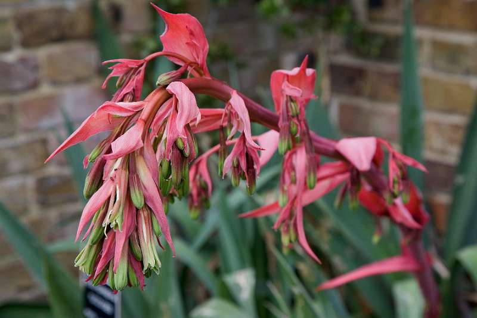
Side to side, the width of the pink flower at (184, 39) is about 3 cm.
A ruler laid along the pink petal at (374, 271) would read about 10 cm.
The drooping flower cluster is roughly 27 cm across.
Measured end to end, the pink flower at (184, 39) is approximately 7 cm.
